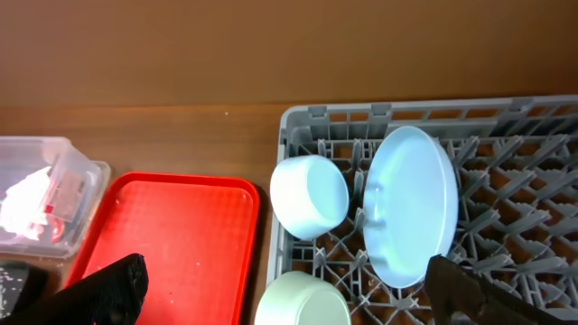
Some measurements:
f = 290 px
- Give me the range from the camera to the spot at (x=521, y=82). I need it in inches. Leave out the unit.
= 19.5
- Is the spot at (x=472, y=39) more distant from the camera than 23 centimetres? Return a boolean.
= true
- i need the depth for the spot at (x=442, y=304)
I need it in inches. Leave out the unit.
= 3.4
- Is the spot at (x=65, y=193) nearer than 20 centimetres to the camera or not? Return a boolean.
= false
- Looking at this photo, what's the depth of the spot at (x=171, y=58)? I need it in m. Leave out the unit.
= 0.518
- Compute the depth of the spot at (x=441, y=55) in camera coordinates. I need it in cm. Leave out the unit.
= 46.3
